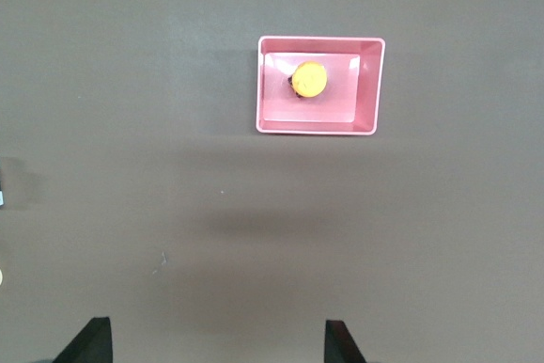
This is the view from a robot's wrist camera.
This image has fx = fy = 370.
Input: With the gripper camera view in mind, would the yellow button be narrower than 5.6 centimetres? Write 1 for yes and 0 for no.
Output: 1
Input: Considering the location of the yellow button at (309, 78), what displacement along the camera's left/right, up/down and forward/back would the pink box at (347, 108) need to reach it? Roughly is fine.
Output: Left by 7 centimetres, up by 1 centimetre, back by 9 centimetres
